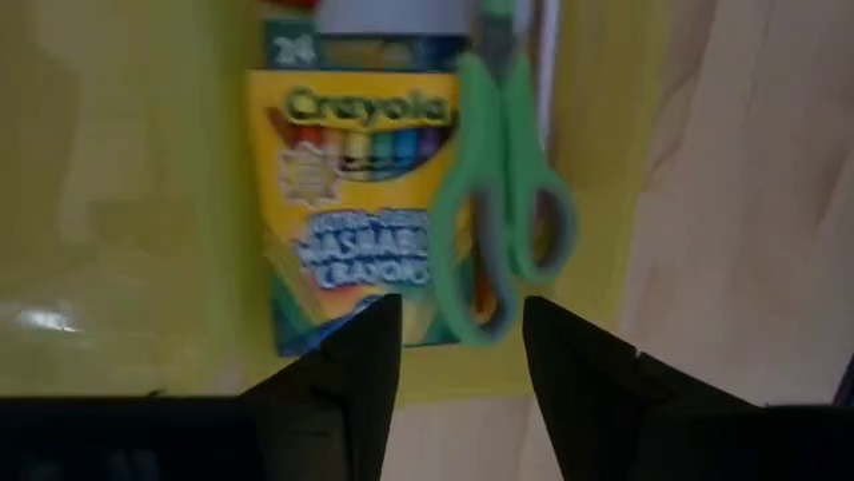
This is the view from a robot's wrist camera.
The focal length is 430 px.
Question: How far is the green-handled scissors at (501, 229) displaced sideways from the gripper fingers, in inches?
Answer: 0.6 inches to the right

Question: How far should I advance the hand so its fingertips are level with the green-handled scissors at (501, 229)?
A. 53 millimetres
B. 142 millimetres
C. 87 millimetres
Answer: A. 53 millimetres

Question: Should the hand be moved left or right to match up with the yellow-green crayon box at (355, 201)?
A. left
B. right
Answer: A. left

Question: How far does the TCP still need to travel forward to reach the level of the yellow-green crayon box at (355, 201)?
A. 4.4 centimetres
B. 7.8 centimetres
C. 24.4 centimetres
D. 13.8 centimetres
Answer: A. 4.4 centimetres

